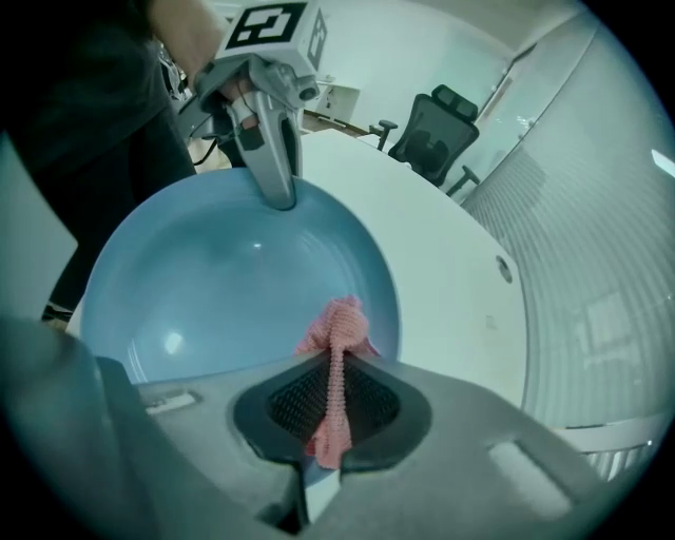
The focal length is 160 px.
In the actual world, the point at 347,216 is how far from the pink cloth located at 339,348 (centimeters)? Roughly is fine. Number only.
11
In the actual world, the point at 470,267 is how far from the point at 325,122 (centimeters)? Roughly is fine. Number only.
350
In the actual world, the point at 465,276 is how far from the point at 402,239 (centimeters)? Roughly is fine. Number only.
12
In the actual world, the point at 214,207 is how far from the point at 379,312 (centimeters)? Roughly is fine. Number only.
19
